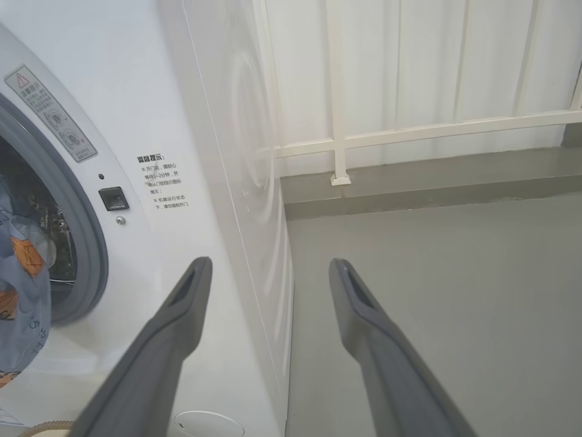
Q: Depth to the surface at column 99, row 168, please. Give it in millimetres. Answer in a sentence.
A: The distance from the camera to the surface at column 99, row 168 is 235 mm.
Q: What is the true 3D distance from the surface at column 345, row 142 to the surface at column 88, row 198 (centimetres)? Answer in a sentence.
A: A straight line from the surface at column 345, row 142 to the surface at column 88, row 198 would be 86.6 cm long.
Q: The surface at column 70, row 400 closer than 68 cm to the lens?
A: Yes
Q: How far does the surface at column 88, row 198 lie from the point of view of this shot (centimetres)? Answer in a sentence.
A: The surface at column 88, row 198 is at a depth of 25.2 cm.
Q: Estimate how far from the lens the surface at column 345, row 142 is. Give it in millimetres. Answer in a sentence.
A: Along the camera's viewing axis, the surface at column 345, row 142 is 1002 mm out.
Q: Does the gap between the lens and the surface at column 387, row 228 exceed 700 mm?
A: Yes
